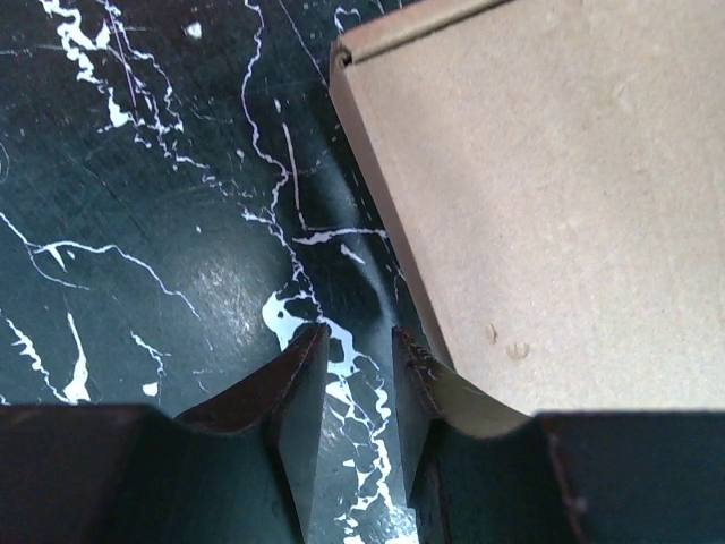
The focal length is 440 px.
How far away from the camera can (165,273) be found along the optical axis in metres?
0.16

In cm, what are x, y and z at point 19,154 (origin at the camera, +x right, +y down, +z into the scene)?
(-11.2, -3.9, 14.2)

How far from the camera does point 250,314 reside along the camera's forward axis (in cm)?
16.3

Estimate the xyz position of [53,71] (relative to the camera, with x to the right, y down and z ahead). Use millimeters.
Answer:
(-98, -64, 138)

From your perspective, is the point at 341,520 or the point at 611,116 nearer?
the point at 611,116

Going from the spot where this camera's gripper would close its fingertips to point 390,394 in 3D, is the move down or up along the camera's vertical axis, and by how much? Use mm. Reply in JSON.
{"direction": "down", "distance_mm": 28}

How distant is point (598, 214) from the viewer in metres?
0.11

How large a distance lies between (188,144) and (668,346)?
0.518 ft

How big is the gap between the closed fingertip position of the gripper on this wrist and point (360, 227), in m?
0.04

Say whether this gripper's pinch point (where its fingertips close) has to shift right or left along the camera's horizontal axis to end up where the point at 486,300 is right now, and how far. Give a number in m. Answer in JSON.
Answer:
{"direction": "right", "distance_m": 0.033}

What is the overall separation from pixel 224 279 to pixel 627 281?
12.7 centimetres

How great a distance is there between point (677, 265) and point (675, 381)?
0.110ft

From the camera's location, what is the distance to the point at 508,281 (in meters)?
0.11

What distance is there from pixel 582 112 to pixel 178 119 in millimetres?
121

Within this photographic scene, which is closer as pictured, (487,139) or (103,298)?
(487,139)

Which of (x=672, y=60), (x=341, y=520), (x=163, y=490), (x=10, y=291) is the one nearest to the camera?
(x=163, y=490)

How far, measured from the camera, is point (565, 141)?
0.10 m

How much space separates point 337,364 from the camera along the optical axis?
171 mm

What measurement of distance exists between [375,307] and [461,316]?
0.198 feet

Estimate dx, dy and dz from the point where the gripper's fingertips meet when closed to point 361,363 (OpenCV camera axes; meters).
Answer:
(0.001, 0.015, 0.023)

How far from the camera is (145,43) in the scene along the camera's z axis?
0.455 feet

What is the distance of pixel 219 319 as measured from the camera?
6.37 inches

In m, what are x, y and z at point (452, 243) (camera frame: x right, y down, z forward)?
(0.021, -0.008, 0.106)

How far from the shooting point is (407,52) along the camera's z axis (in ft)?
0.32

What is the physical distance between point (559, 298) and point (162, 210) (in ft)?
0.42

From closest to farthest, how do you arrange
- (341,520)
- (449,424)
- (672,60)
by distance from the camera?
(449,424), (672,60), (341,520)
